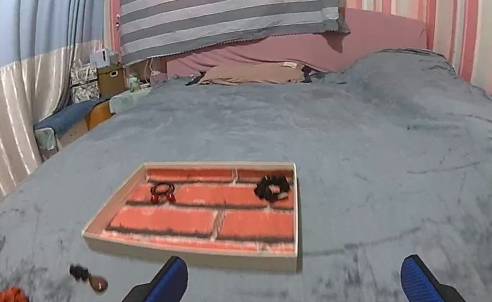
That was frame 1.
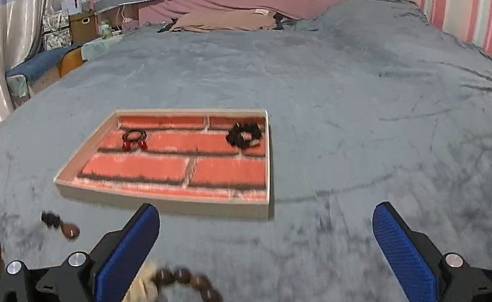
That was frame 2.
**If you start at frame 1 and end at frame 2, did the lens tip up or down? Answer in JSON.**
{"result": "down"}

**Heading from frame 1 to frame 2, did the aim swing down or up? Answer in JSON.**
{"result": "down"}

